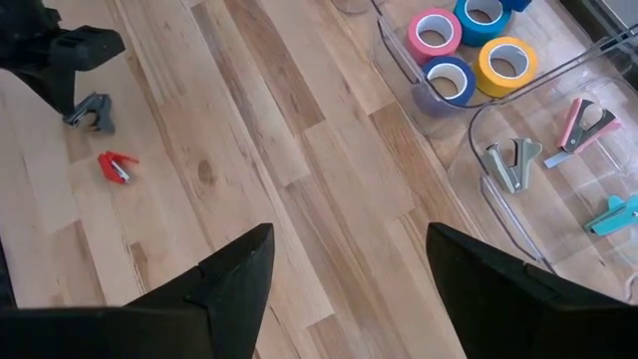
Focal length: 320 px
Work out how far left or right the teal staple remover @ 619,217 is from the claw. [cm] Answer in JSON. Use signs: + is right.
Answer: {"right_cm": 27.0}
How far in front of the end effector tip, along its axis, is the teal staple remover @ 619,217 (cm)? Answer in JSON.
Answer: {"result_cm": 17.6}
